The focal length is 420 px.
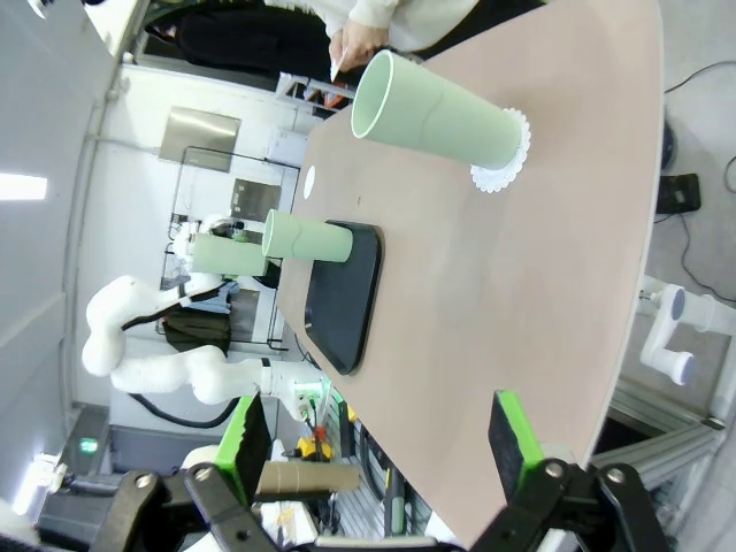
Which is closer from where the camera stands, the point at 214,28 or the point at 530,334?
the point at 530,334

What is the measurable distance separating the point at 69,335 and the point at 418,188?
4.702m

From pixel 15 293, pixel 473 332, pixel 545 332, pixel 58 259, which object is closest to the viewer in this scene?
pixel 545 332

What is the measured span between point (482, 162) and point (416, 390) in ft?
0.935

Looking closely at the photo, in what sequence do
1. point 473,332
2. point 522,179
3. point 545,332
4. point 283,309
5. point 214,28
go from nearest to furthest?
point 545,332, point 522,179, point 473,332, point 283,309, point 214,28

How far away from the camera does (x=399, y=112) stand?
0.336 m

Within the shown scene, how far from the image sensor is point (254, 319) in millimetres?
4728

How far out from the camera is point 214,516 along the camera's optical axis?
0.083 meters

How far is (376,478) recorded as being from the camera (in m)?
0.850

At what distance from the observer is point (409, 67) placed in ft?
1.084

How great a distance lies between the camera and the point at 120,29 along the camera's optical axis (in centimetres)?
323.1

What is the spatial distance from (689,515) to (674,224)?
83.0cm

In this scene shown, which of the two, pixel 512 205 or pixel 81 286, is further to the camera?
pixel 81 286

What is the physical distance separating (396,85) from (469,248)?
20.7 cm

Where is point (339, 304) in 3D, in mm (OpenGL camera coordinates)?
(-56, -27, -787)

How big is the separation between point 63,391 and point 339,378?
461.4 cm

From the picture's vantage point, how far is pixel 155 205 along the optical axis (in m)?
4.012

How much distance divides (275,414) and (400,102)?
479.1 centimetres

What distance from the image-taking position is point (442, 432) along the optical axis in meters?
0.455

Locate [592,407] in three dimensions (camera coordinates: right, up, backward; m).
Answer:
(0.173, -0.091, -0.283)

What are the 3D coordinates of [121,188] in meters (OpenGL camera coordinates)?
(-2.654, 1.087, -3.835)

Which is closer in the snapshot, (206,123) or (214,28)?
(214,28)

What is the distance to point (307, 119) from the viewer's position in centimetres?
440.8
